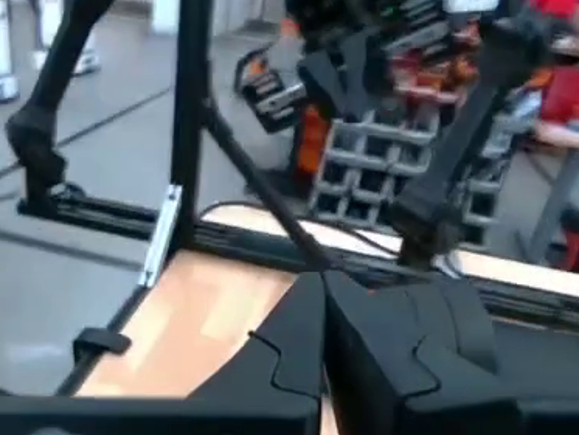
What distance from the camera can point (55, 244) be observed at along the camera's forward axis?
2138 mm

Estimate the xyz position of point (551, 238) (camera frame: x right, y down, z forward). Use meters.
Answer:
(1.296, 0.102, 2.534)

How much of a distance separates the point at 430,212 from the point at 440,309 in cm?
31.2

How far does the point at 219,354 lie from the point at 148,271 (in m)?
0.177

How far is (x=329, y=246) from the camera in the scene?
0.827 metres

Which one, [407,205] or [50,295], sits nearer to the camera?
[407,205]

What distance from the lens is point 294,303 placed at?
0.087 m

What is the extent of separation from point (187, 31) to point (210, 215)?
32.5cm

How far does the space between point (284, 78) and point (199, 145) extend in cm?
30.4

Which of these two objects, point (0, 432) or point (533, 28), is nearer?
point (0, 432)

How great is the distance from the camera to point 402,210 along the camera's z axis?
0.709 metres

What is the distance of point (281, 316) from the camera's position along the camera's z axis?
0.081 m

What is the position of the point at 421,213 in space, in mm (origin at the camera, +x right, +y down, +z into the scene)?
(177, -6, 687)

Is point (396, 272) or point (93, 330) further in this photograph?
point (396, 272)

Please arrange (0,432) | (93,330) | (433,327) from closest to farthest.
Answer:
1. (0,432)
2. (433,327)
3. (93,330)

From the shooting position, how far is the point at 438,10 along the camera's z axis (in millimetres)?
390

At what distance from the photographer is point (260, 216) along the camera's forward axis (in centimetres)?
86.5

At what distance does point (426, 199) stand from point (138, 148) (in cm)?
282.6

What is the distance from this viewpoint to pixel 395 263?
77.6 centimetres

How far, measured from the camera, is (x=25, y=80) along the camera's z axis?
398.2 cm

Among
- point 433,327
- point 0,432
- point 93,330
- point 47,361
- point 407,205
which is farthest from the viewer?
point 47,361

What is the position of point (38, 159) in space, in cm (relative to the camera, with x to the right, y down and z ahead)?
(-39.2, -9.1, 76.6)

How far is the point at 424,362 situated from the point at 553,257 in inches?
109.07
